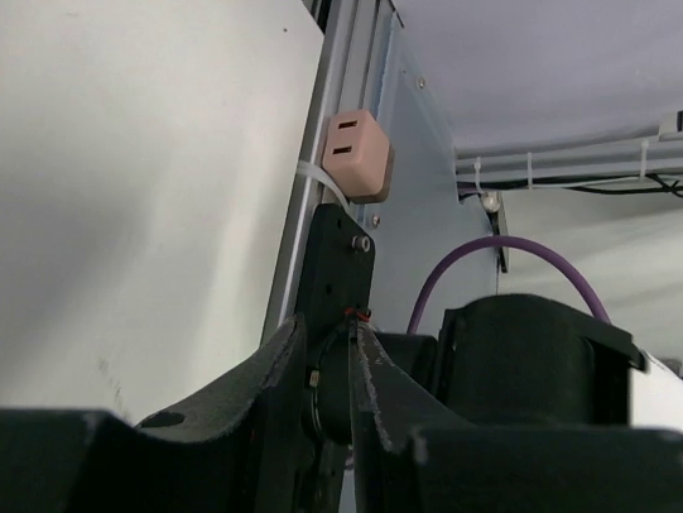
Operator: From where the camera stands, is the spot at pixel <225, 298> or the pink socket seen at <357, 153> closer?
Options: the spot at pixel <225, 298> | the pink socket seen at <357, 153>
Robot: the spot at pixel <225, 298>
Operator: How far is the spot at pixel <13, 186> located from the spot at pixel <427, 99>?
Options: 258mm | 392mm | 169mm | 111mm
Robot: 392mm
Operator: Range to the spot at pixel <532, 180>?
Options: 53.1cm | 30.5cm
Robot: 53.1cm
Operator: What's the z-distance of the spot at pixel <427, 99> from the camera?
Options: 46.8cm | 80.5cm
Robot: 46.8cm
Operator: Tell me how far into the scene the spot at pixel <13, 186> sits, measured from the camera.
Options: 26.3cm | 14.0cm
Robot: 14.0cm
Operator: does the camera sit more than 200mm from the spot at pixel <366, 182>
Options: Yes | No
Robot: Yes
